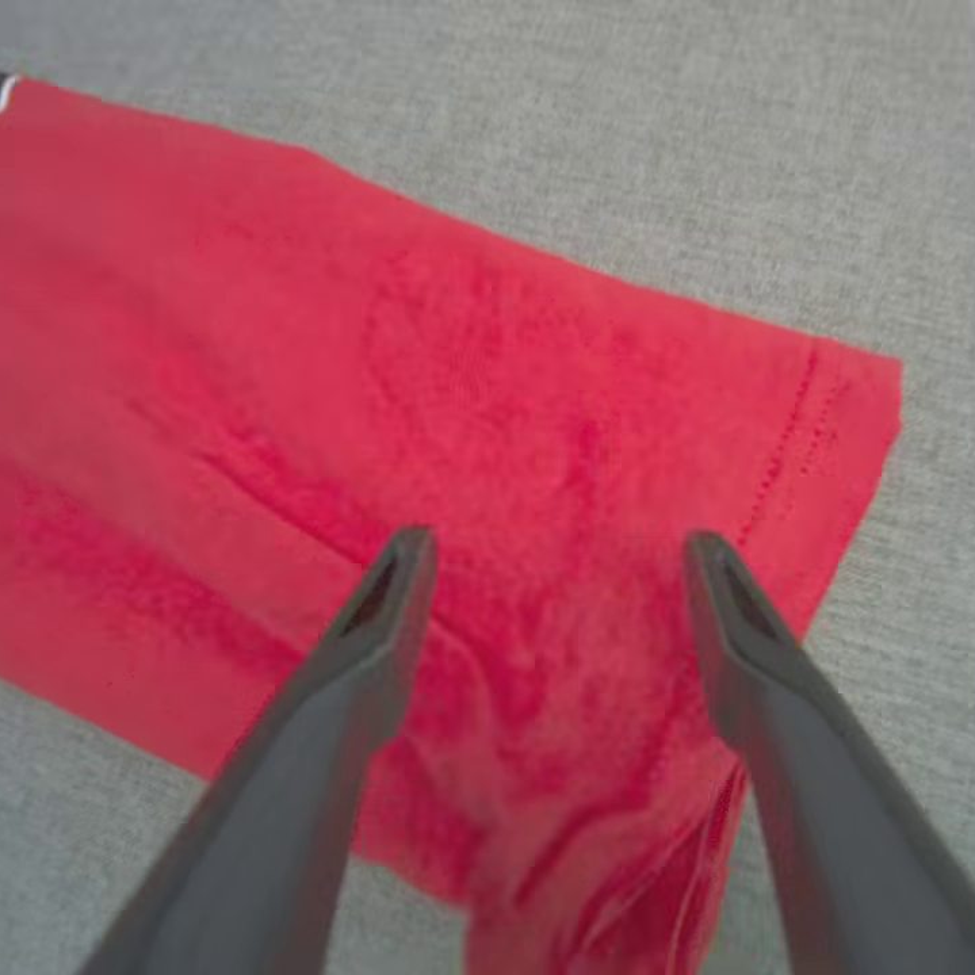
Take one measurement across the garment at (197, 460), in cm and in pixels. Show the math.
Real size ~ 13.5 cm
Edge pixels: (103, 727), (307, 153)
Size in the image = sqrt((307 - 103)**2 + (727 - 153)**2) = 609 px
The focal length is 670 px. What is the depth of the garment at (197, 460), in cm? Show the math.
Depth = focal length * real size / size in the image = 670 * 13.5 / 609 = 14.9 cm
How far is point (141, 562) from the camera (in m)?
0.143
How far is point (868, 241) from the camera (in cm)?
14.1
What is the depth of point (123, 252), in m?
0.153
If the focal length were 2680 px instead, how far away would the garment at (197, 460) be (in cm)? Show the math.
Depth = focal length * real size / size in the image = 2680 * 13.5 / 609 = 59.4 cm
